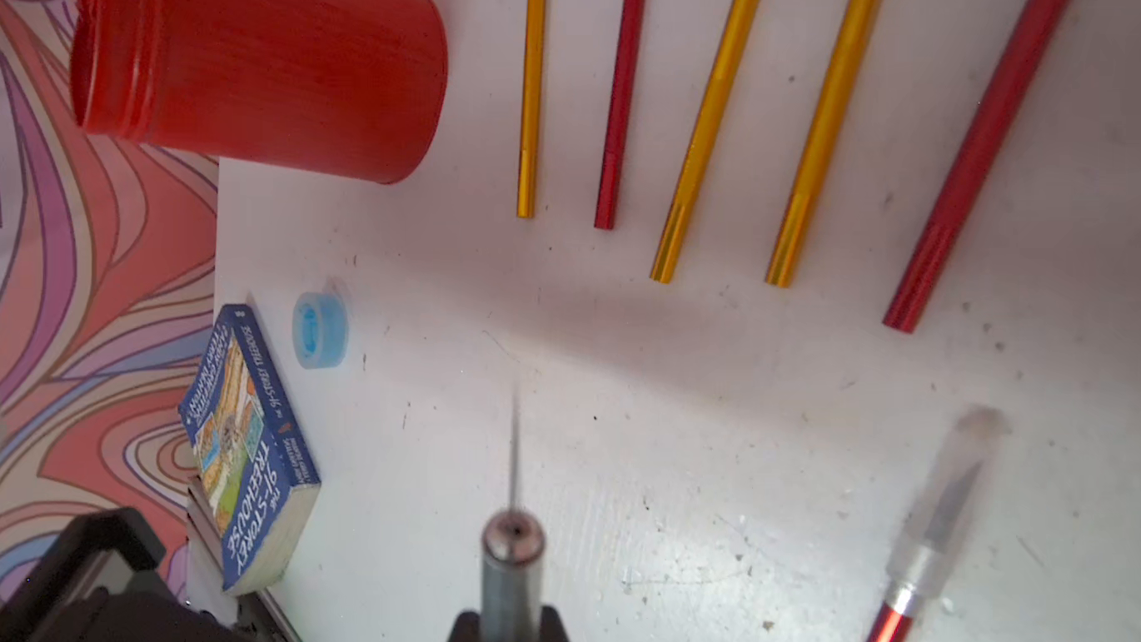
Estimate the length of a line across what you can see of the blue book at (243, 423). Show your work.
True span ≈ 21.8 cm
Endpoints: (217, 319), (282, 574)
Span in the image = √((282 - 217)² + (574 - 319)²) = 263 px
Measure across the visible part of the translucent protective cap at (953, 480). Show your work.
True span ≈ 5.1 cm
Endpoints: (910, 589), (983, 407)
Span in the image = √((983 - 910)² + (589 - 407)²) = 196 px
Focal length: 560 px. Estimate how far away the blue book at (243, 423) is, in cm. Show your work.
Distance = focal length × true span / span in the image = 560 × 21.8 / 263 = 46.4 cm
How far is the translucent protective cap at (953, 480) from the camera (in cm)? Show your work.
Distance = focal length × true span / span in the image = 560 × 5.1 / 196 = 14.6 cm
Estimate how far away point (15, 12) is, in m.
0.52
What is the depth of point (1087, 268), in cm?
13.1
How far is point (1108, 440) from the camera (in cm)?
12.9
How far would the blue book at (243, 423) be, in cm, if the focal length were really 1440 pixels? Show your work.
Distance = focal length × true span / span in the image = 1440 × 21.8 / 263 = 119.4 cm
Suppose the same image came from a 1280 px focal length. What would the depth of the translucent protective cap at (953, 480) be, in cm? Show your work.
Distance = focal length × true span / span in the image = 1280 × 5.1 / 196 = 33.3 cm
